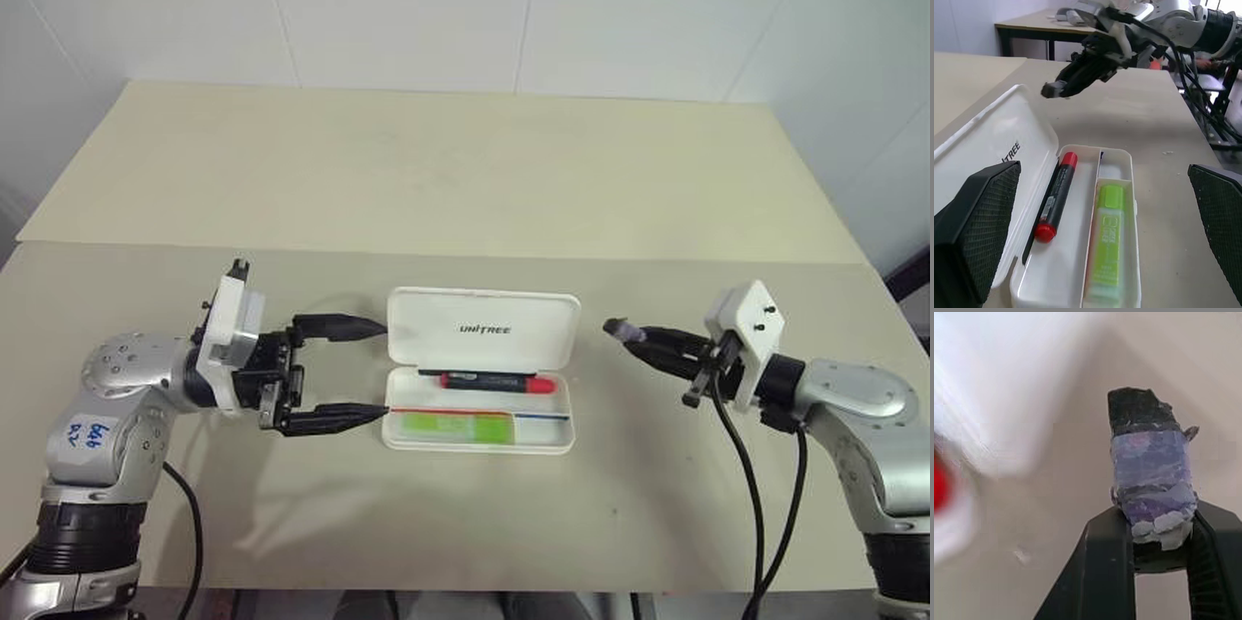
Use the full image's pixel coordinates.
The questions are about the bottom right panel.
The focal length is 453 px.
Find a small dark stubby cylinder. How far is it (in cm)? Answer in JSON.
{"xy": [1153, 469], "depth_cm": 8.9}
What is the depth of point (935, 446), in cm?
16.2
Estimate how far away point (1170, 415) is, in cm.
10.4
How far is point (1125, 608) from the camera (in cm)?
6.3
